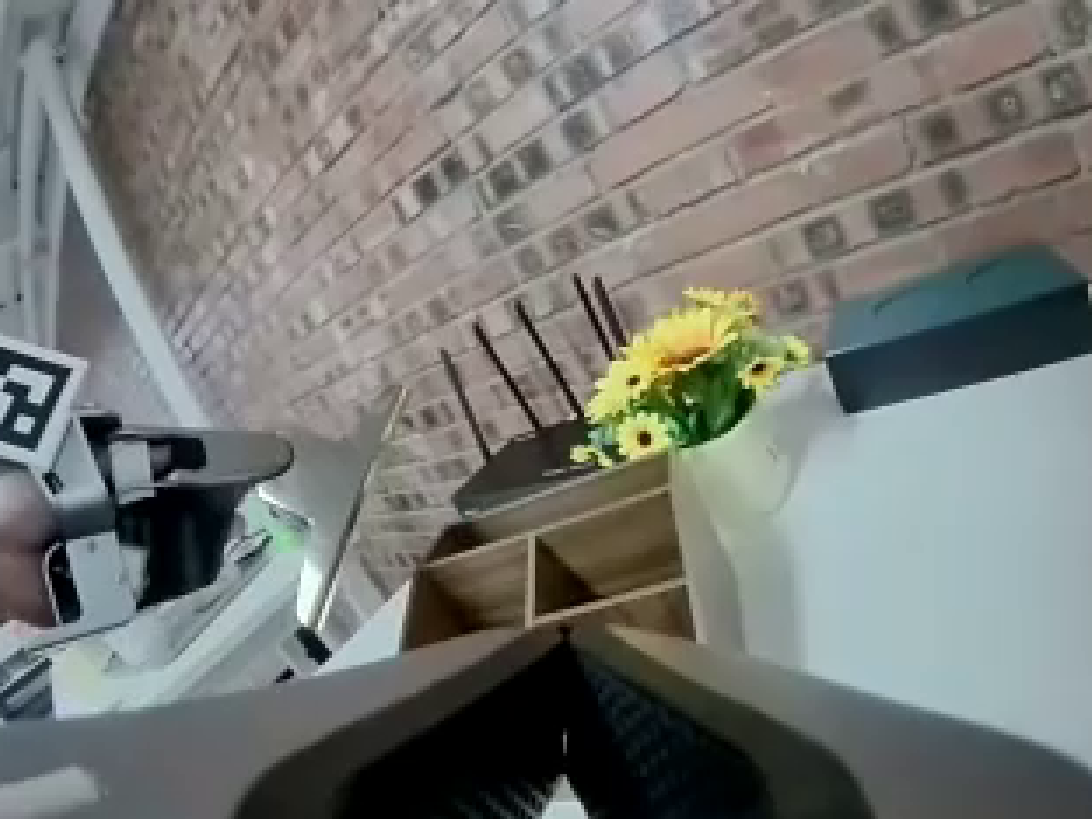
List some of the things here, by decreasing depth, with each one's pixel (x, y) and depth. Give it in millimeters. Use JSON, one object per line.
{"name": "yellow flower bouquet", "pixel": [694, 372], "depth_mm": 412}
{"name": "white flower pot", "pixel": [740, 477], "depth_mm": 404}
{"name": "wooden compartment box", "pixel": [621, 547], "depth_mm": 311}

